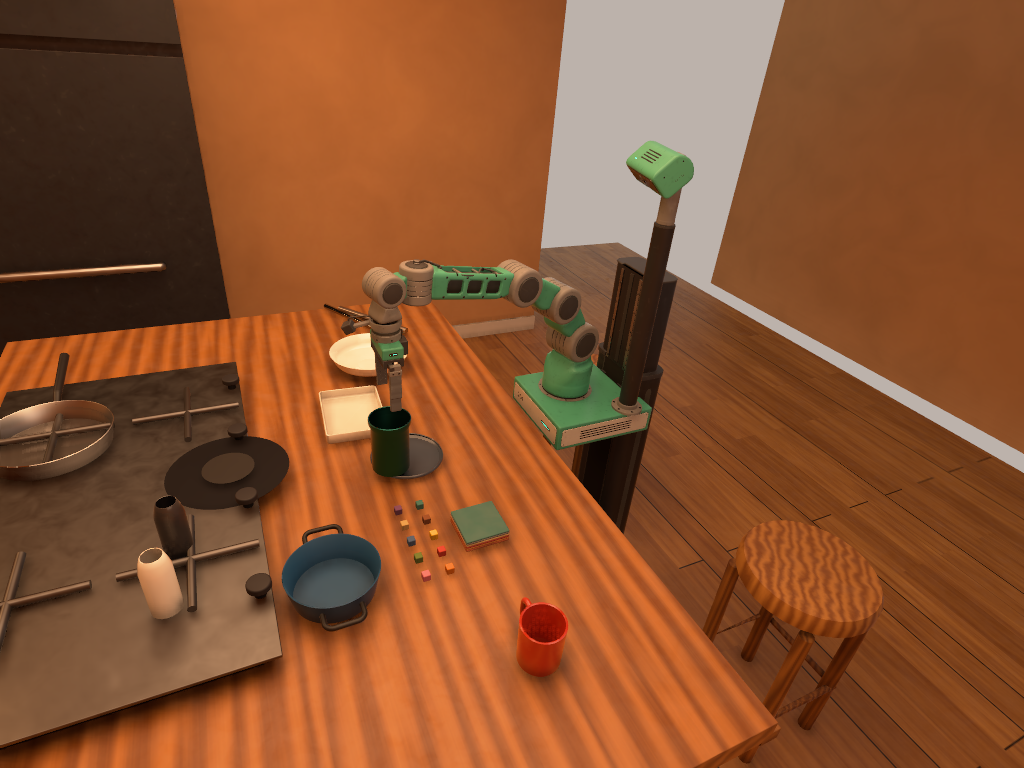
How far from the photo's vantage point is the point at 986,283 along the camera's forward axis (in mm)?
3451

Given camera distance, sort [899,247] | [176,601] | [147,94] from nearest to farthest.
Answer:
[176,601], [147,94], [899,247]

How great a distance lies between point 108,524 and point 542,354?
3012 millimetres

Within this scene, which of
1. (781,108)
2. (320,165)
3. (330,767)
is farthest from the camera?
(781,108)

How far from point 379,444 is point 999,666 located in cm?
241.2

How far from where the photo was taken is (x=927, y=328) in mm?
3785

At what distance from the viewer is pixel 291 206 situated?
323.6 cm

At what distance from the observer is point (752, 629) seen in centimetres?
207.5

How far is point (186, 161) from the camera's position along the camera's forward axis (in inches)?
88.84

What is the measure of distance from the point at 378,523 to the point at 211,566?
0.334 meters

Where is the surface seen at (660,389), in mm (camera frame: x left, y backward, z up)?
(-921, -3725, -34)

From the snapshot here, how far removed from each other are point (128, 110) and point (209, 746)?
2.124 meters

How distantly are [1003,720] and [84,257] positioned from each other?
365.0 centimetres

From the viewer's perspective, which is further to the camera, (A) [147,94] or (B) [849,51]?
(B) [849,51]

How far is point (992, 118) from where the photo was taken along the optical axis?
10.822 ft

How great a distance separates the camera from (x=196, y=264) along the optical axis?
2.449m

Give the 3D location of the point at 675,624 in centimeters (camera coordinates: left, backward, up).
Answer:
(-31.4, -115.4, -46.2)

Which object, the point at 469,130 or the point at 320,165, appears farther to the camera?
the point at 469,130

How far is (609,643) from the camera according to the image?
3.633ft

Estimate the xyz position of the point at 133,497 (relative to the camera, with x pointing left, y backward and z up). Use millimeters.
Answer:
(803, -1273, -241)

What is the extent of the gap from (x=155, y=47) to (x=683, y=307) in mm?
3887

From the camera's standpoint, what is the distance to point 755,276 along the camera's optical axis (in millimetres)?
4953

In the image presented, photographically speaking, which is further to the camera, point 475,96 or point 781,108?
point 781,108
